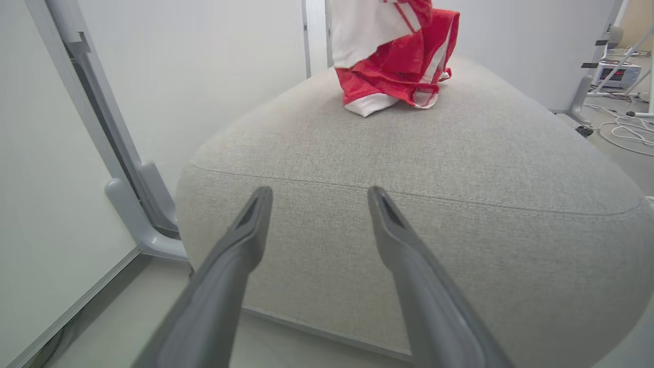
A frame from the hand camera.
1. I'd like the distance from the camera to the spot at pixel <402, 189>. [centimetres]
24.1 centimetres.
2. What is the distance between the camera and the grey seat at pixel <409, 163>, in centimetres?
25.6 centimetres.
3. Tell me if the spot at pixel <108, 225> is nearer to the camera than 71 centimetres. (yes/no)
Yes.
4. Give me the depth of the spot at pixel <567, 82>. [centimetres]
104.2 centimetres.
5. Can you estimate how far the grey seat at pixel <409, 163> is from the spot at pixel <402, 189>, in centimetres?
3.2 centimetres.
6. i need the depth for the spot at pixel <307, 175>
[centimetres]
27.1 centimetres.
